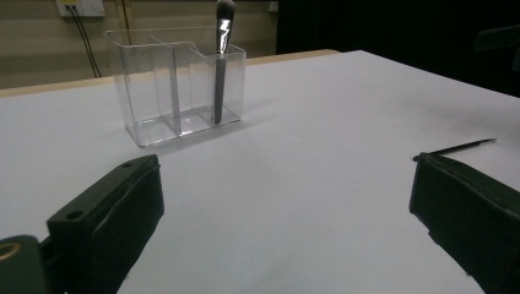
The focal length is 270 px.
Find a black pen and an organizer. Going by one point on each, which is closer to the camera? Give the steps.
Black pen: pixel (477, 143), depth ≈ 33.5 cm
Organizer: pixel (164, 59), depth ≈ 23.8 cm
Depths: 23.8 < 33.5
Closer: organizer
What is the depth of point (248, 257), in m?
0.180
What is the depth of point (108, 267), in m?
0.062
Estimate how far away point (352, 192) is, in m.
0.243
